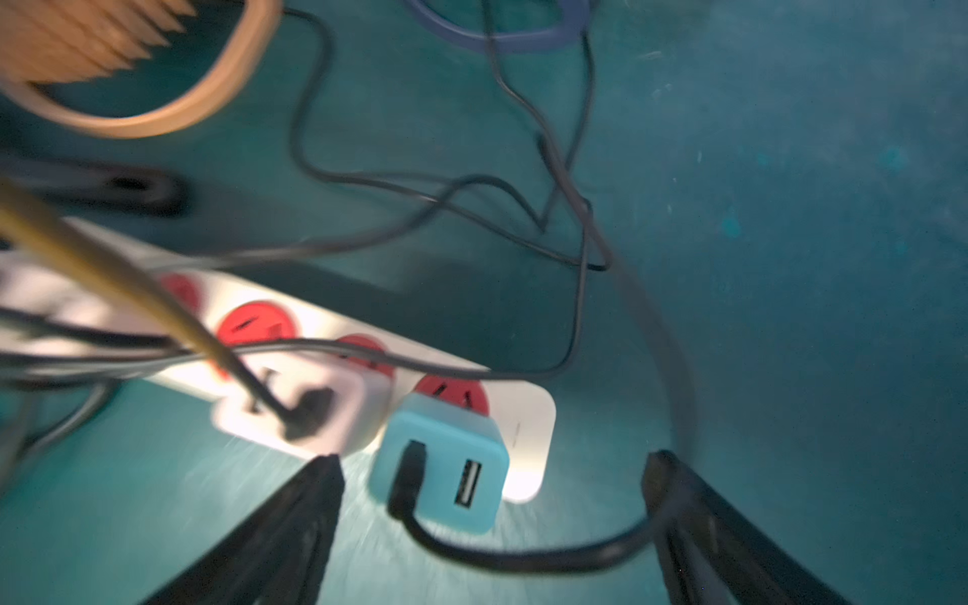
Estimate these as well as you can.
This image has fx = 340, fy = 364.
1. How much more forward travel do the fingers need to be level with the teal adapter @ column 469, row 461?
1.5 cm
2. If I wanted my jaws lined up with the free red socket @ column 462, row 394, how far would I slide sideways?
left by 1.5 cm
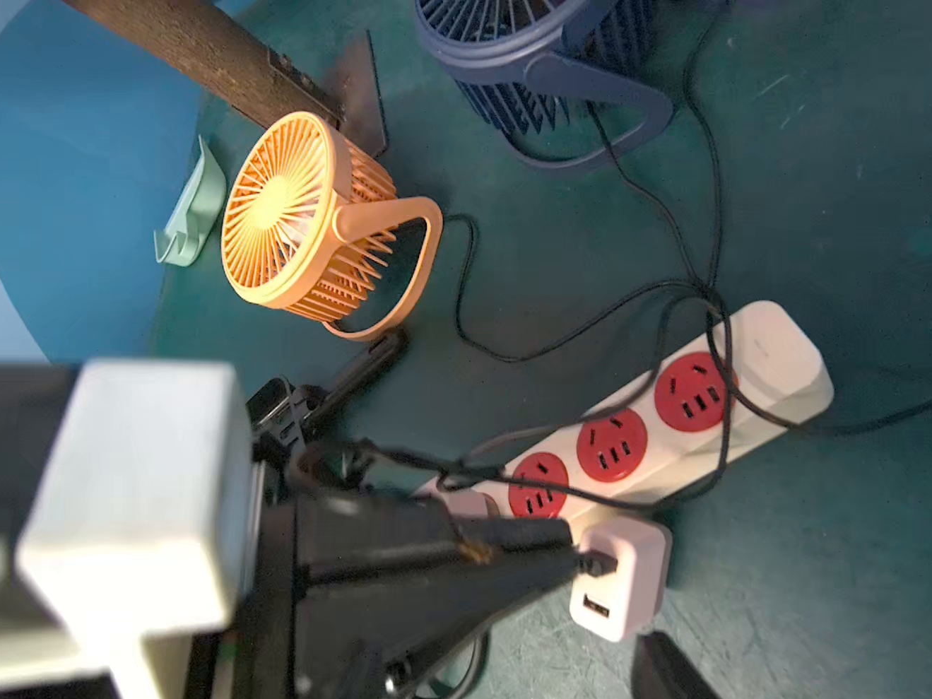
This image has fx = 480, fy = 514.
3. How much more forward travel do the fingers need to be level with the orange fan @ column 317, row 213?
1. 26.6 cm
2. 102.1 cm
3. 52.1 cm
1. 26.6 cm
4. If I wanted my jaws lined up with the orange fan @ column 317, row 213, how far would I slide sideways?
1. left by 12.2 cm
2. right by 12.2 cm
1. left by 12.2 cm
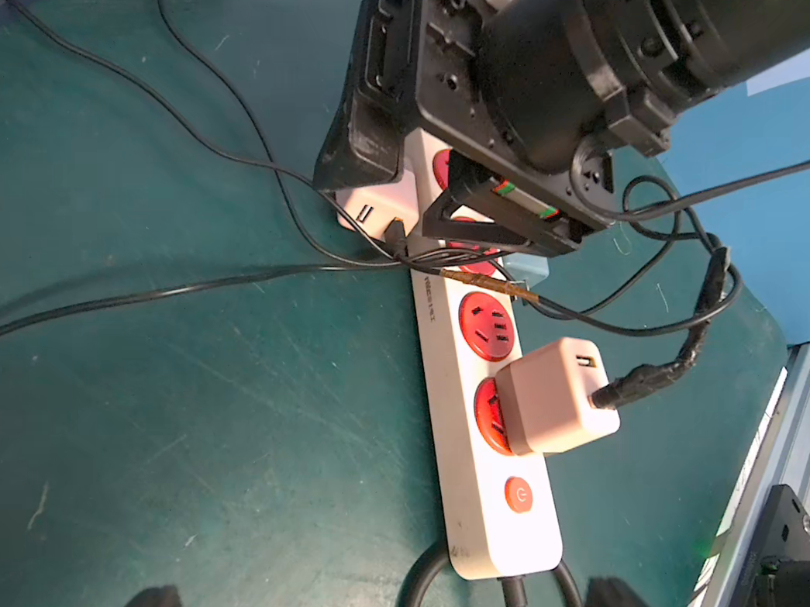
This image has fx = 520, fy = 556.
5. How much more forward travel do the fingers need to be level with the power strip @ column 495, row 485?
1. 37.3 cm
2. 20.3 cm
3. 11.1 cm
3. 11.1 cm
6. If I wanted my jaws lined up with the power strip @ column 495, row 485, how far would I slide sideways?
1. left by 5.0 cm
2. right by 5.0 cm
2. right by 5.0 cm
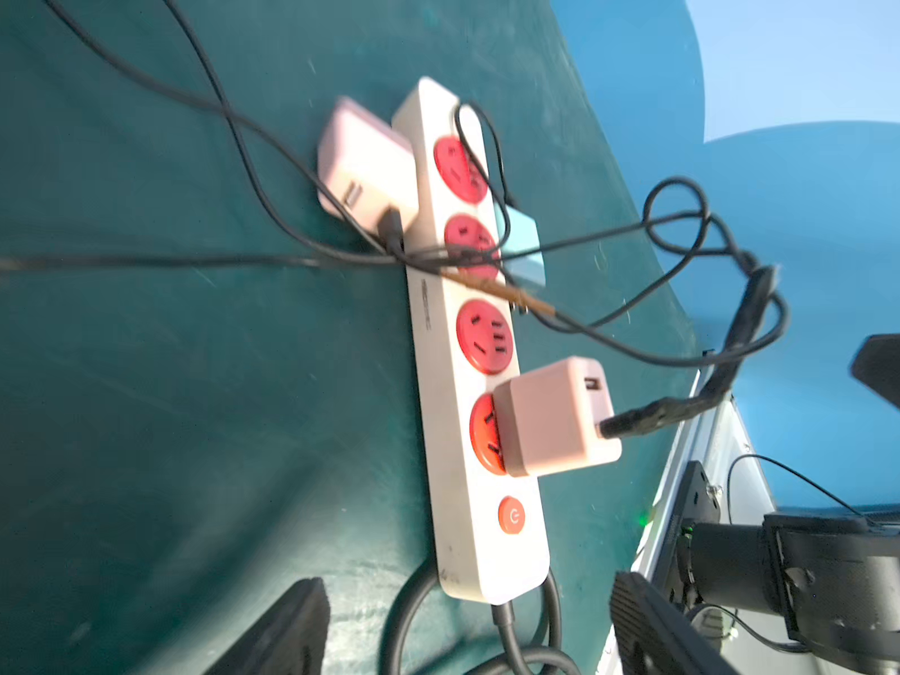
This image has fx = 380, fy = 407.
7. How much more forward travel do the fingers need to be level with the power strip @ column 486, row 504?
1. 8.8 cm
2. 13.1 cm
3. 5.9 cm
3. 5.9 cm
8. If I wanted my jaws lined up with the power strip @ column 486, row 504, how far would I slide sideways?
right by 0.7 cm
